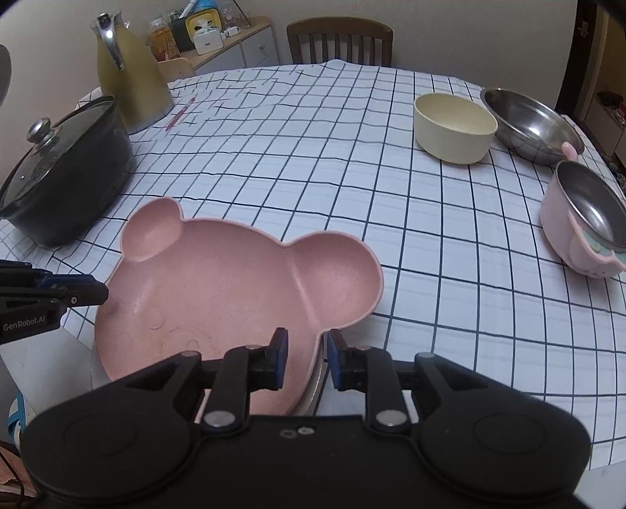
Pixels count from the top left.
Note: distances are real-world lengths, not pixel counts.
The spot at x=258, y=176 and the spot at x=448, y=97 are 287 millimetres apart.
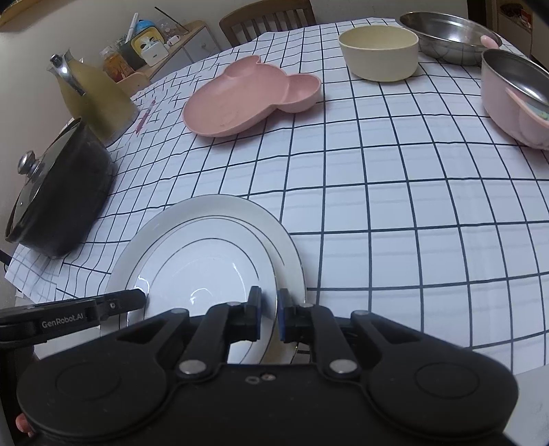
The spot at x=252, y=105 and the spot at x=302, y=253 are 247 millimetres apart.
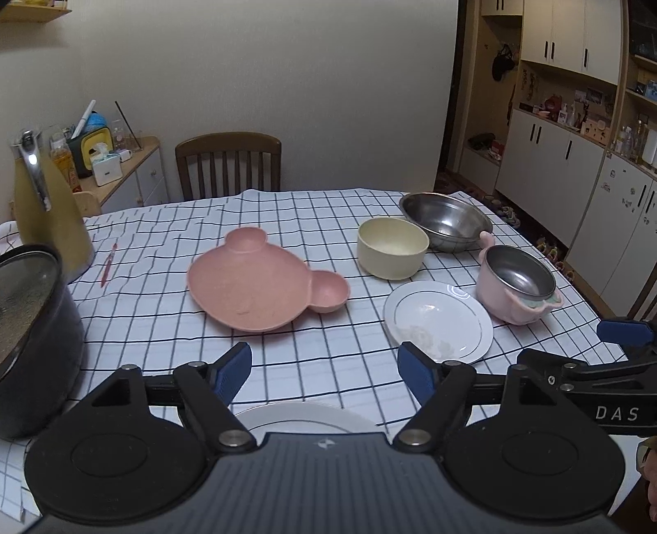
The spot at x=257, y=212 and the spot at x=485, y=360 are 502 millimetres apart.
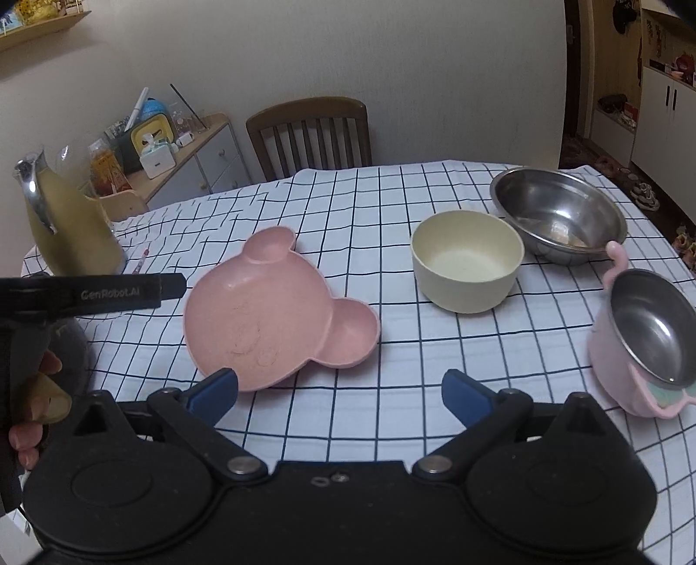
The spot at x=392, y=267 and the spot at x=304, y=45 are 942 millimetres apart.
